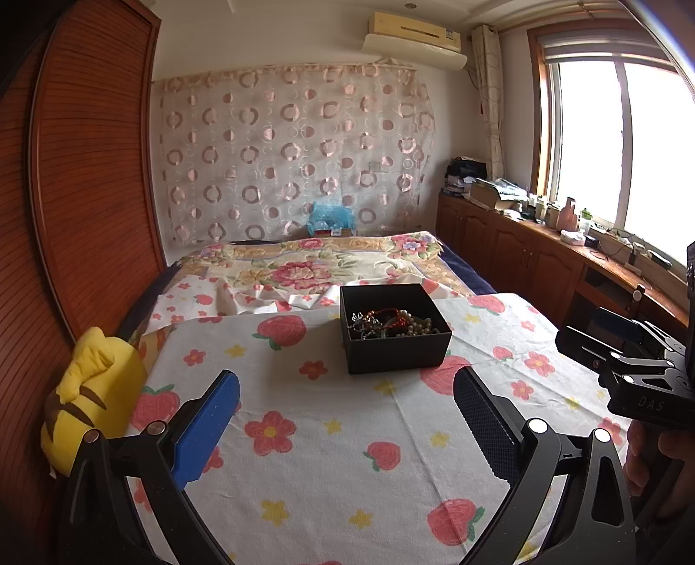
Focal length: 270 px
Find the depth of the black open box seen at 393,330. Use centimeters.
36.5 cm
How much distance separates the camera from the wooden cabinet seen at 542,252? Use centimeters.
119.6 cm
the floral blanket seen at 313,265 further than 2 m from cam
no
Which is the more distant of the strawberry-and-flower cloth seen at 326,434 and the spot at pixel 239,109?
the spot at pixel 239,109
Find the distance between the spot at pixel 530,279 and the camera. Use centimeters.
131.8 cm
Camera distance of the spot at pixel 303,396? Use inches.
11.5 in
